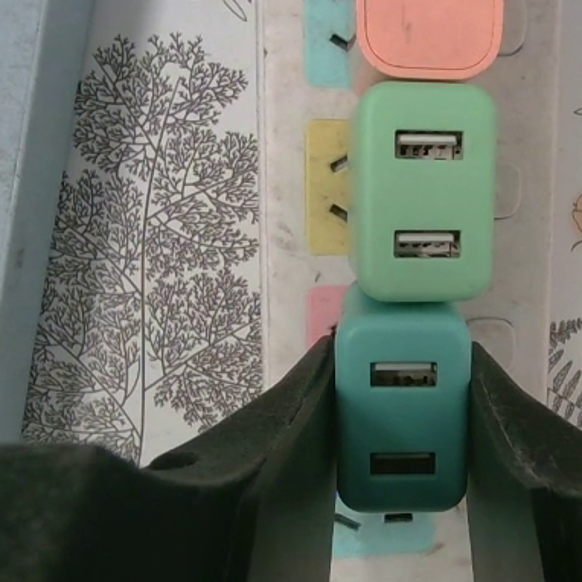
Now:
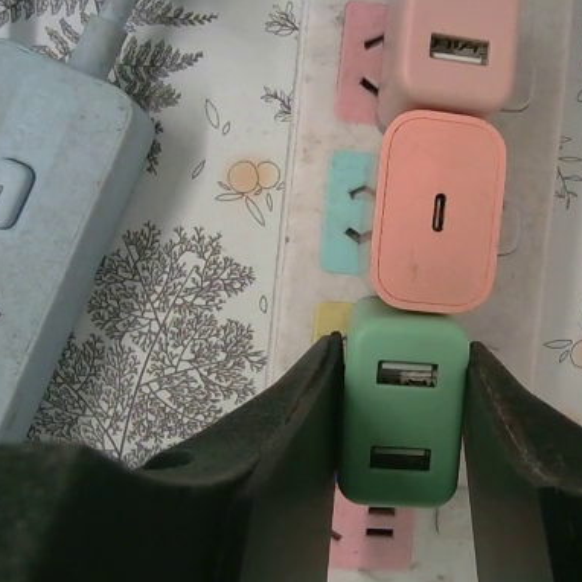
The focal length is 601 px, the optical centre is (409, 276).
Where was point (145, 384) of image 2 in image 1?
[153, 216]
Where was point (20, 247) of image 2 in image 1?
out of view
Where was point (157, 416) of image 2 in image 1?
[173, 249]
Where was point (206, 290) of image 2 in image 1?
[197, 103]
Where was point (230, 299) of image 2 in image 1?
[225, 109]
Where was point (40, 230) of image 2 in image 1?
out of view
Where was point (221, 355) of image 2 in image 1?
[227, 173]
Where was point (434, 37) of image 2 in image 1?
out of view
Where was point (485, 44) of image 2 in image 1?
out of view
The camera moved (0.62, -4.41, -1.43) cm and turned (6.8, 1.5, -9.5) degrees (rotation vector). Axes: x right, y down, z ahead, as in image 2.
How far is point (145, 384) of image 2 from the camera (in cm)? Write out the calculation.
Same point in image 1: (153, 216)
Lens distortion: small
With the camera's turn undone = (153, 216) rotated by (-6.8, -1.5, 9.5) degrees = (144, 244)
Disparity in y = 244 − 384 = -140 px
Pixels from centre = 244 − 276 = -32 px
Depth = (focal length × move down − pixels from centre × move ahead) ÷ disparity = (601 × (-4.41) − (-32) × (-1.43)) ÷ (-140) = (-2650.41 − 45.76) ÷ (-140) = -2696.17 ÷ (-140) = 19.3 cm
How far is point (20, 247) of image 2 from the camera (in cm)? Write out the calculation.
Same point in image 1: out of view, so can't triangulate
Estimated depth ≈ 15.8 cm
